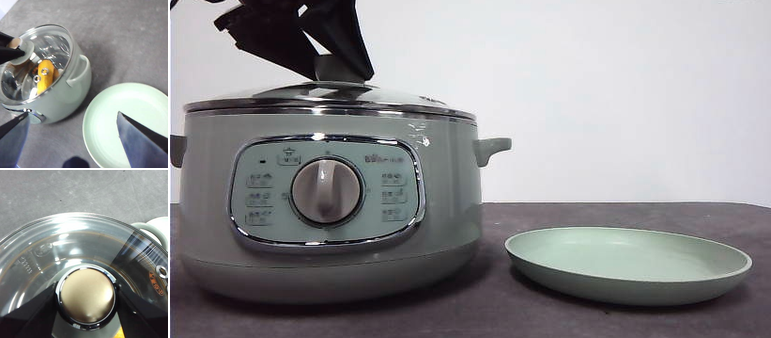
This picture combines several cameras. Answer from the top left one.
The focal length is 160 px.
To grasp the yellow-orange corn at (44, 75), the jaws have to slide left.
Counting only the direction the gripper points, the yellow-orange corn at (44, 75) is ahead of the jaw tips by 11.4 inches.
